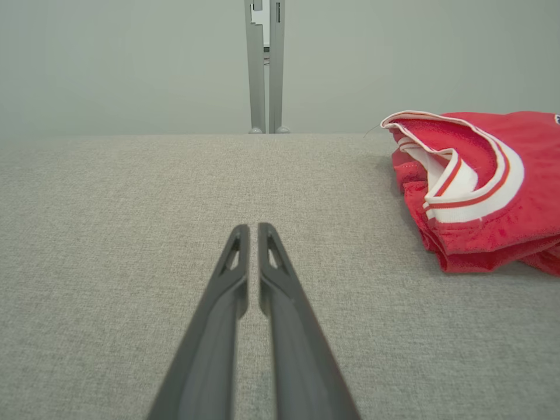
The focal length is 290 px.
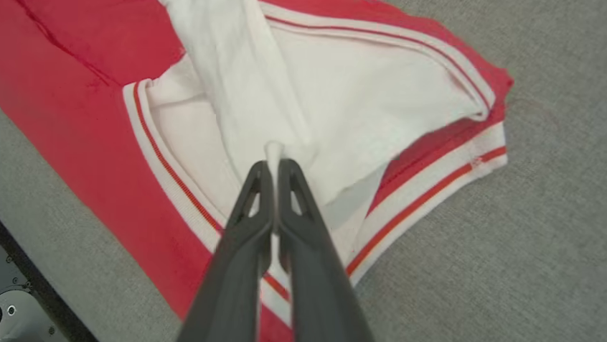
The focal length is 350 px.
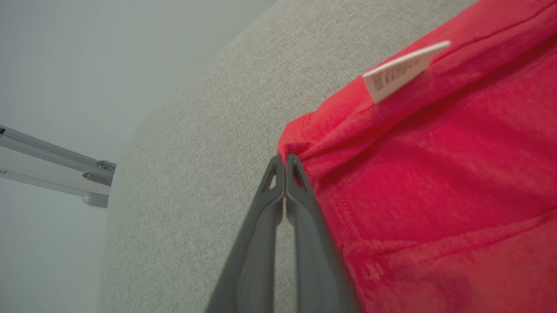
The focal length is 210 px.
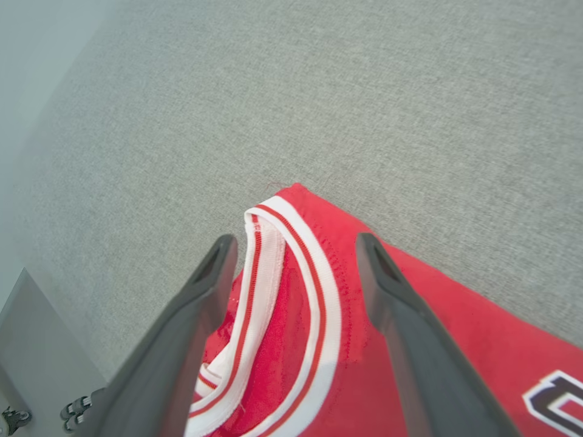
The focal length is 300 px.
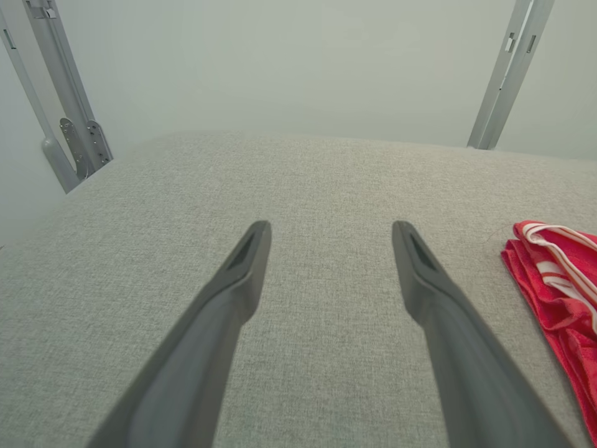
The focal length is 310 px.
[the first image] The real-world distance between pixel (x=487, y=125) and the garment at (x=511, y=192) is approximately 9.5cm.
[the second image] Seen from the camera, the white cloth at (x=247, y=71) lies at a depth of 14.4cm.
